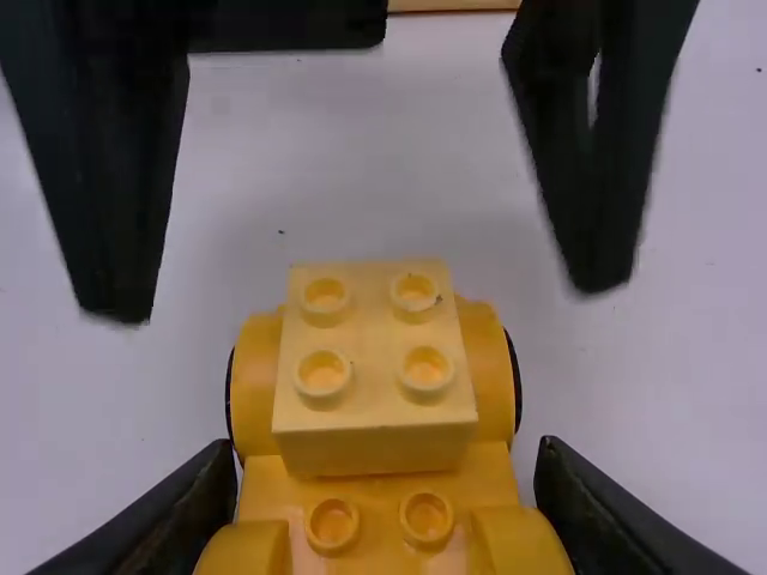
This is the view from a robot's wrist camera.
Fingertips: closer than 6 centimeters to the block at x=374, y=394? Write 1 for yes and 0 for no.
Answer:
1
